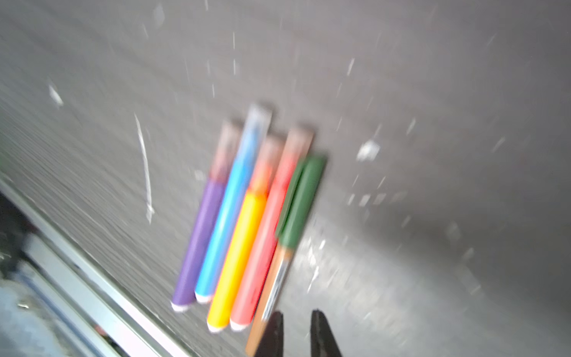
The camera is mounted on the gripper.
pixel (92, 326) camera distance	0.248 m
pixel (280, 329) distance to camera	0.084 m
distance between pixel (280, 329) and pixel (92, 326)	0.251 m
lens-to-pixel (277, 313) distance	0.090 m
